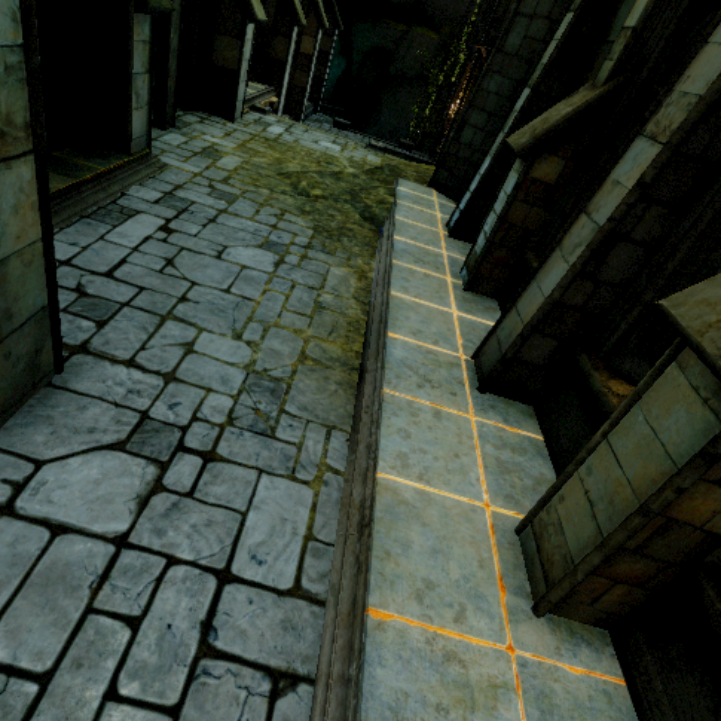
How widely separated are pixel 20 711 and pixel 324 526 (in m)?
2.05

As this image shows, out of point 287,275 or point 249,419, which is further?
point 287,275

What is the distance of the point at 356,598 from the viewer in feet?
10.1

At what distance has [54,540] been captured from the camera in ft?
9.39

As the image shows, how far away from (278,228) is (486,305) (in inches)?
143

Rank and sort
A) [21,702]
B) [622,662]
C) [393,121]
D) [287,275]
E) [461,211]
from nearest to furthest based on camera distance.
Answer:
[21,702]
[622,662]
[287,275]
[461,211]
[393,121]

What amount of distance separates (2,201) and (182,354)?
2.16 metres

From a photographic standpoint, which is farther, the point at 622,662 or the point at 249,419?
the point at 249,419

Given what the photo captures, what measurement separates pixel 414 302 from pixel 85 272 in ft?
13.5

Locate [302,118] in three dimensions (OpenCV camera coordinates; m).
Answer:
(-3.05, -12.30, 24.34)

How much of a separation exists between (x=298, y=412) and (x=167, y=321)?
181 cm

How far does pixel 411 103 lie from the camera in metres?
31.4

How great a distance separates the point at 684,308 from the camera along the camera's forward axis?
258 centimetres

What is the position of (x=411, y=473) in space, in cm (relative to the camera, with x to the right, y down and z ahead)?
(40, 94, 395)

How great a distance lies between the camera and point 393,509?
3.59 metres

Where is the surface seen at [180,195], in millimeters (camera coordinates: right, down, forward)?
(-3065, -2782, 7881)

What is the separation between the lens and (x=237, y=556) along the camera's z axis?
3.19 m

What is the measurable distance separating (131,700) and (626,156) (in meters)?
5.42

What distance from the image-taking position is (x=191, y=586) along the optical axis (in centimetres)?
292

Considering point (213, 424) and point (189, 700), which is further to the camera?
point (213, 424)

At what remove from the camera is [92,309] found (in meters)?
4.79

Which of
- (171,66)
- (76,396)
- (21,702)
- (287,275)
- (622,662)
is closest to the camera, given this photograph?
(21,702)

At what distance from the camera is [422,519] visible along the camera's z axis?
3.60 meters
